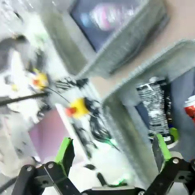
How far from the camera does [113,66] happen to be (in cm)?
27.8

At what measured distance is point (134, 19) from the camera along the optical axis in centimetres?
18.8

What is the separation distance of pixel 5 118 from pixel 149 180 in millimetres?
1088

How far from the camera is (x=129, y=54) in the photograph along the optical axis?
26.4 cm

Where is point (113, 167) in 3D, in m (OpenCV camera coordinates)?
(0.056, 0.257, 0.501)

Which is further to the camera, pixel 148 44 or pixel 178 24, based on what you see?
pixel 148 44

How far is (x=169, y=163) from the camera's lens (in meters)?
0.086

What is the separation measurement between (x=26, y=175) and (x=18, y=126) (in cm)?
109.8

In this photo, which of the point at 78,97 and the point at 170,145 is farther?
the point at 78,97

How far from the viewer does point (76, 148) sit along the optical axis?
0.705 meters

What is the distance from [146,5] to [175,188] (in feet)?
1.122

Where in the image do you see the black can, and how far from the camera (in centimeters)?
(155, 105), 23.6 centimeters

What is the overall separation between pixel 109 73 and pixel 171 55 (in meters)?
0.132

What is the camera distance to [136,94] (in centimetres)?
30.4

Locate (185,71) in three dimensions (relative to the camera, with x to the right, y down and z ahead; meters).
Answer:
(0.156, -0.048, 0.227)

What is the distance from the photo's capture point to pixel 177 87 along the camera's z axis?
24.5 cm

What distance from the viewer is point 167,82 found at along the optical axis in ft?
0.844

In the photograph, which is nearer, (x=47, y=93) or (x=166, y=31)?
(x=166, y=31)
